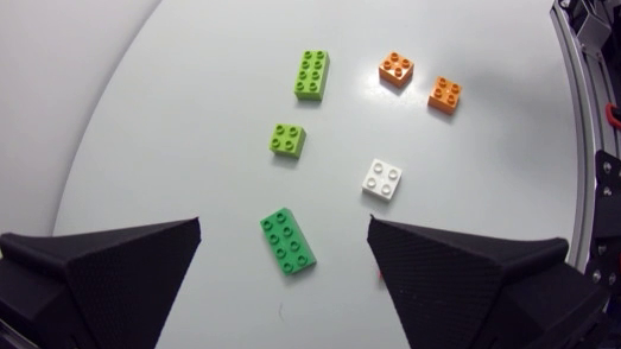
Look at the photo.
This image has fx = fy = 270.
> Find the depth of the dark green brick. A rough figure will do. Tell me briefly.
The estimated depth of the dark green brick from the camera is 10 inches.
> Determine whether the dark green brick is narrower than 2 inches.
Yes
